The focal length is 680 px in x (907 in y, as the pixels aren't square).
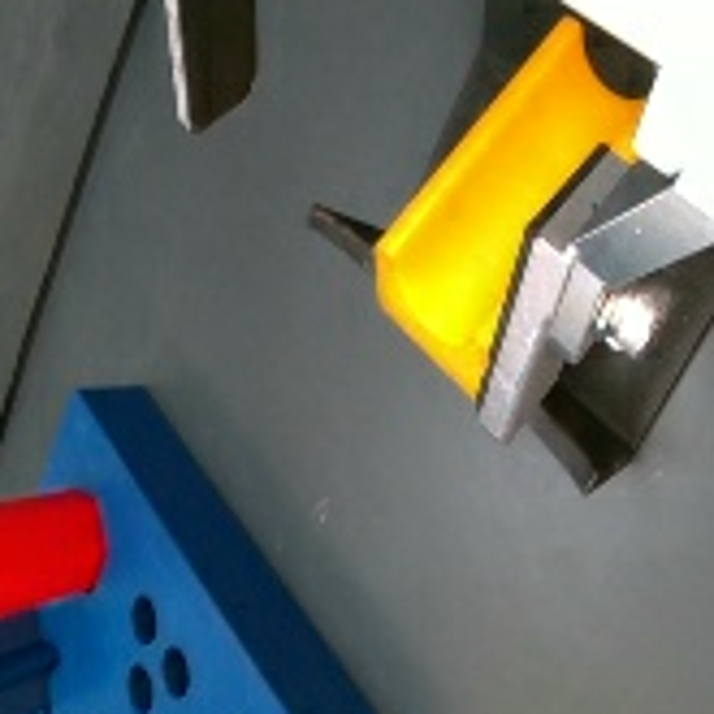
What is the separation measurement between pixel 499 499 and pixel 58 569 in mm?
209

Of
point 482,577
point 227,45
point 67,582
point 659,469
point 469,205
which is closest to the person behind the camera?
point 227,45

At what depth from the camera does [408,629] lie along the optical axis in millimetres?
310

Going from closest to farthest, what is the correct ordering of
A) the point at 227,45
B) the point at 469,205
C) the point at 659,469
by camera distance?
the point at 227,45 < the point at 469,205 < the point at 659,469

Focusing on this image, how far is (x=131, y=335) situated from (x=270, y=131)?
13.0 centimetres

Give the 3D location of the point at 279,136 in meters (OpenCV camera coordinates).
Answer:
(-0.041, -0.086, 0.349)

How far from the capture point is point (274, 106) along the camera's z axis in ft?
1.150

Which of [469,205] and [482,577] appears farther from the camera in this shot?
[482,577]

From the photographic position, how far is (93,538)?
1.099 ft

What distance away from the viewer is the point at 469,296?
0.225 m

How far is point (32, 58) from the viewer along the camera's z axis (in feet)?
1.274

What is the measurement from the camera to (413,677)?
0.309 metres

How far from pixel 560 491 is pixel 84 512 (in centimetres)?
22.9

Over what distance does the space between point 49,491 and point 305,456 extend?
14.8 centimetres

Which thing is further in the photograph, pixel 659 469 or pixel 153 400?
pixel 153 400

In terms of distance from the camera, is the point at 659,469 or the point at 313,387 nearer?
the point at 659,469

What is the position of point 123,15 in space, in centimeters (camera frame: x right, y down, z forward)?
(-13.9, -15.2, 39.2)

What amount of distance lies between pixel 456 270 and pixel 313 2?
0.167 metres

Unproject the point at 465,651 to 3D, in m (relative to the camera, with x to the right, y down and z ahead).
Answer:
(0.047, 0.096, 0.297)

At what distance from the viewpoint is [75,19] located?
387 mm

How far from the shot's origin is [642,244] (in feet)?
0.323

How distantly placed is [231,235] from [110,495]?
0.396ft

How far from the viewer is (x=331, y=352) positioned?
1.091ft
